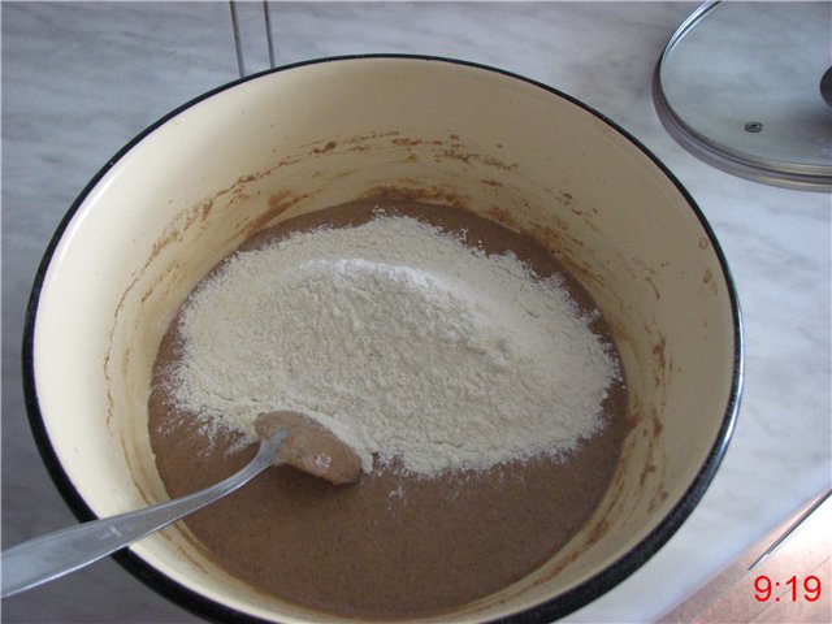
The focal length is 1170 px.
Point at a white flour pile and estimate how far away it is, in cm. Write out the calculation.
Location: (395, 347)
Endpoints: (181, 320), (614, 375)
Span in pixels = sqrt((614 - 181)^2 + (375 - 320)^2) = 436 px
Physical span: about 20.8 cm
Distance = focal length * physical span / span in pixels = 1170 * 20.8 / 436 = 55.8 cm
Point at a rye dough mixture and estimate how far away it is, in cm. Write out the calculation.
Location: (403, 395)
Endpoints: (150, 403), (622, 411)
Span in pixels = sqrt((622 - 150)^2 + (411 - 403)^2) = 472 px
Physical span: about 22.1 cm
Distance = focal length * physical span / span in pixels = 1170 * 22.1 / 472 = 54.8 cm
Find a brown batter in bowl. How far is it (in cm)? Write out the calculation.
Location: (388, 503)
Endpoints: (173, 495), (618, 456)
Span in pixels = sqrt((618 - 173)^2 + (495 - 456)^2) = 447 px
Physical span: about 20.0 cm
Distance = focal length * physical span / span in pixels = 1170 * 20.0 / 447 = 52.3 cm
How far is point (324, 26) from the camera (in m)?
0.766
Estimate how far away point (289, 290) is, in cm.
57.7
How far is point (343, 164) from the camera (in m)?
0.645
